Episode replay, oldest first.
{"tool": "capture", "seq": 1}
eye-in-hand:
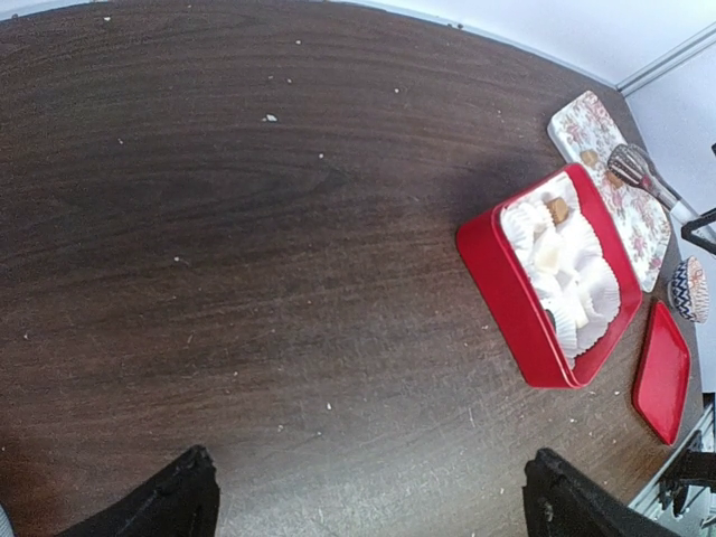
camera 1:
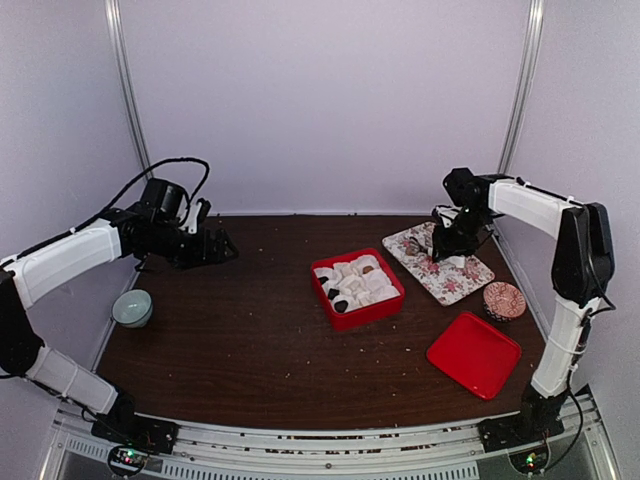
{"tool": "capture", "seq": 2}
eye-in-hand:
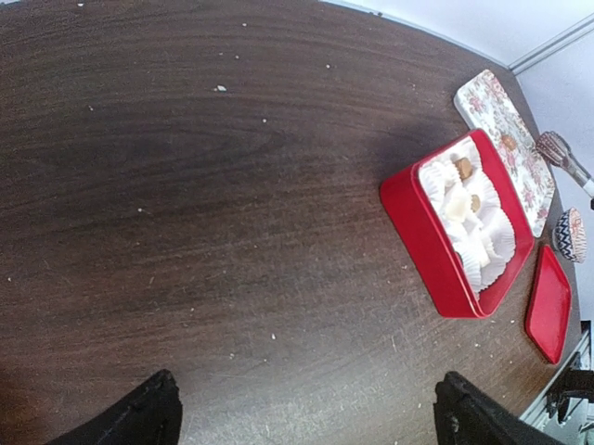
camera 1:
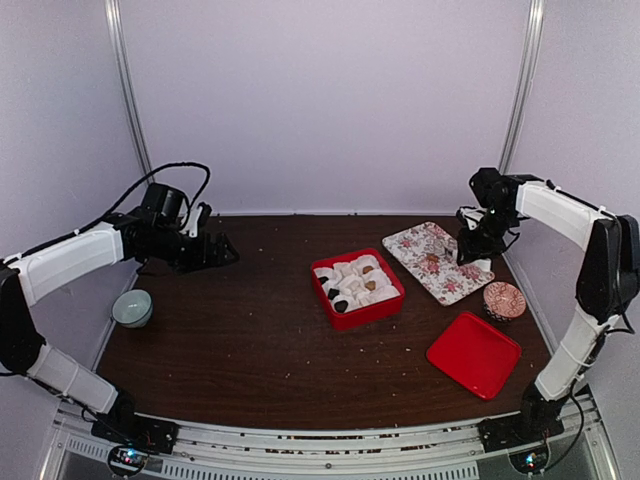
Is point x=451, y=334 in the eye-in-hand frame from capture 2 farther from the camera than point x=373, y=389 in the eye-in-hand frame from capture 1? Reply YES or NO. YES.
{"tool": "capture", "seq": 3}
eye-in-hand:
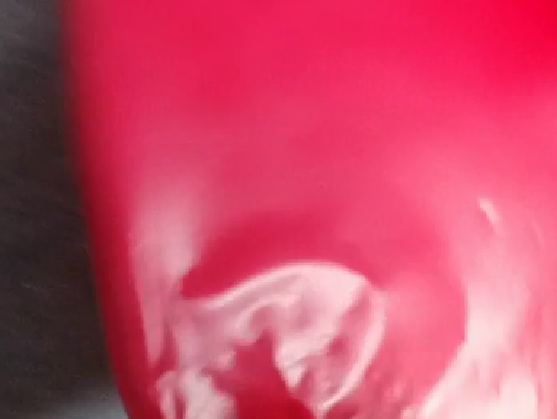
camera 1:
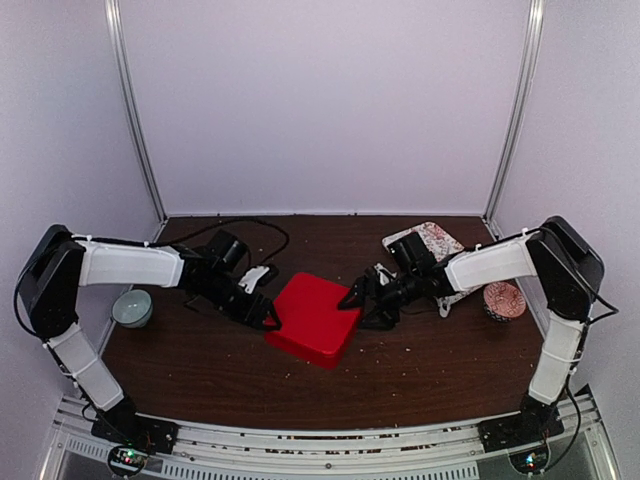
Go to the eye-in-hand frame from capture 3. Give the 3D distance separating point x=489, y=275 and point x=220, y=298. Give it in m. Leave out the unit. 0.067
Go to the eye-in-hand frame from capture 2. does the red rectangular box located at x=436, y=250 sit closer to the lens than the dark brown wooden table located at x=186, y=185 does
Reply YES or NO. NO.
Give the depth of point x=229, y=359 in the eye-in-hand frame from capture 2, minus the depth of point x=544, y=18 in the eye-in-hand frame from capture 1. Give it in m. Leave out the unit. -0.206
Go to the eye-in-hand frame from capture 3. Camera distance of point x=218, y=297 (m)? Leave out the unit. 0.091
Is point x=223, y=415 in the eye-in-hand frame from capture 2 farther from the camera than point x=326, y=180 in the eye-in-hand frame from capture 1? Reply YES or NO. NO.
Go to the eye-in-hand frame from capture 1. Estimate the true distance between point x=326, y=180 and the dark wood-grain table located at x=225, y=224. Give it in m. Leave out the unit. 0.090
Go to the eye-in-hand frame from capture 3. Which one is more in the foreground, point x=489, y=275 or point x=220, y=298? point x=220, y=298
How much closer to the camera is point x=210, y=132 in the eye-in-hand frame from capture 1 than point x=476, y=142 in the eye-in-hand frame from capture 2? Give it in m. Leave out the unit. 0.102
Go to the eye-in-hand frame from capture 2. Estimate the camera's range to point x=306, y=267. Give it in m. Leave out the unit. 0.279
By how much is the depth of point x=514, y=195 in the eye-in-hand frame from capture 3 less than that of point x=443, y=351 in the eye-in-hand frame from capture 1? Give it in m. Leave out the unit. 0.191
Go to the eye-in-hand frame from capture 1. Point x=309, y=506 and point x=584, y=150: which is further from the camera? point x=584, y=150
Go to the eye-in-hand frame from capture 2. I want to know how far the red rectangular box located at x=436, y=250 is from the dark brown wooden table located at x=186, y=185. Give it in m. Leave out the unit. 0.242
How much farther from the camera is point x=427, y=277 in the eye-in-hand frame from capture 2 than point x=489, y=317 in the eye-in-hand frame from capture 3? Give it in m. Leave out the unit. 0.214
